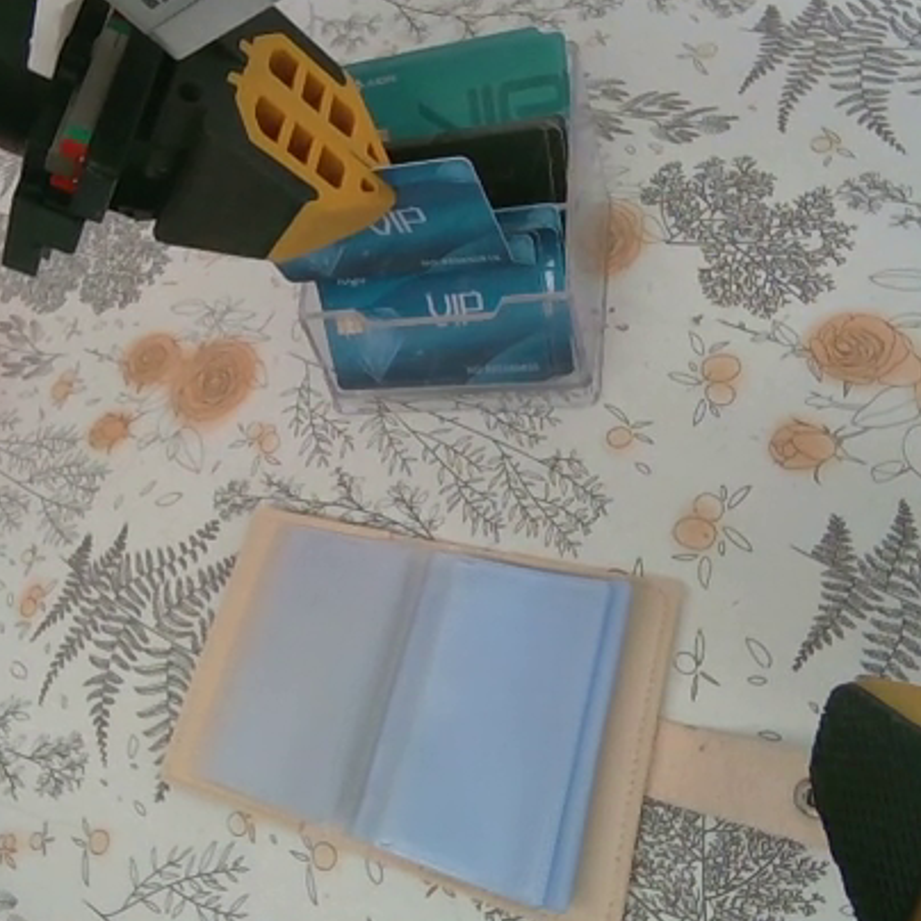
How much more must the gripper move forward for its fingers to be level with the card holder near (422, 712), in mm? 146 mm
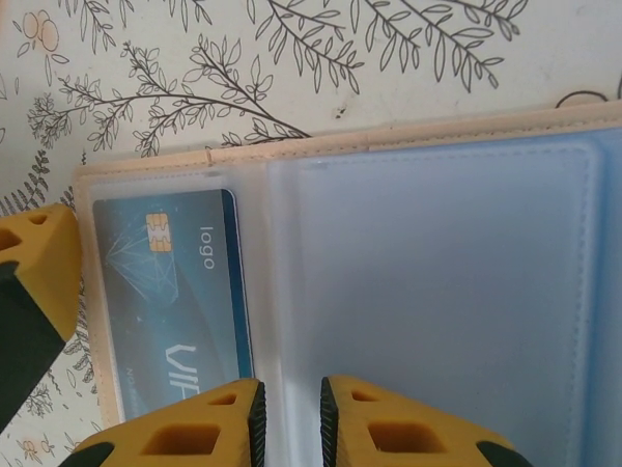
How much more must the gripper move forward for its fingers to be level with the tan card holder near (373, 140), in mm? 24 mm
